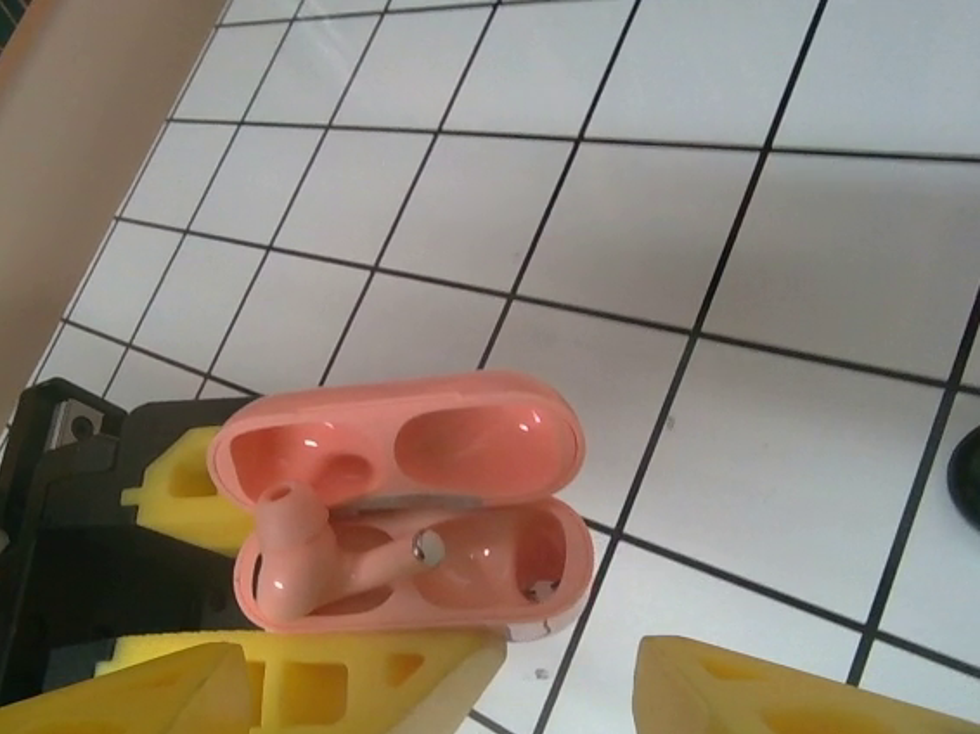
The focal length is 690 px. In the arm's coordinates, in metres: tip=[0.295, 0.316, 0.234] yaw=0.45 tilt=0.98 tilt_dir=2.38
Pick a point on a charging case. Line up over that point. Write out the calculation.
Charging case: at (409, 502)
Going straight down, the gripper lands at: (489, 681)
Gap right in the image ≈ -0.009 m
Gap up in the image ≈ 0.028 m
Image right, in the arm's axes = (cos(yaw), sin(yaw)) = (cos(0.45), sin(0.45)) = (0.900, 0.435)
Image up, in the arm's axes = (-sin(yaw), cos(yaw)) = (-0.435, 0.900)
Move = gap right × image right + gap up × image up = -0.009 × (0.900, 0.435) + 0.028 × (-0.435, 0.900) = (-0.020, 0.021) m
New position = tip + move = (0.295, 0.316) + (-0.020, 0.021) = (0.275, 0.337) m
Length of the move = √((-0.020)² + 0.021²) = 0.029 m
Lined up to begin with (within 0.02 m)? 0.029 ≥ 0.02, so no
